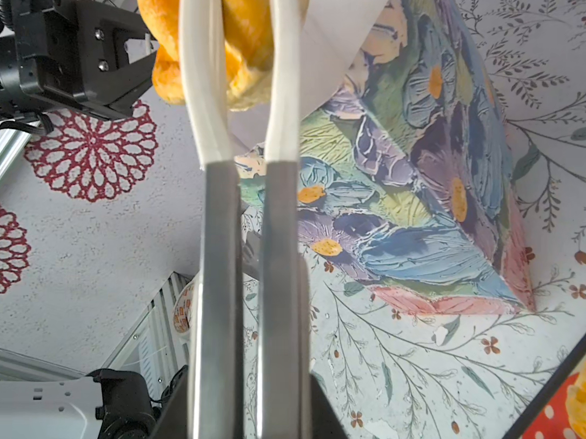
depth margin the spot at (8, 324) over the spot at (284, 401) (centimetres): 56
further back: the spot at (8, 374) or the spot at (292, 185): spot at (8, 374)
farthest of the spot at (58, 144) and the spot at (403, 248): spot at (58, 144)
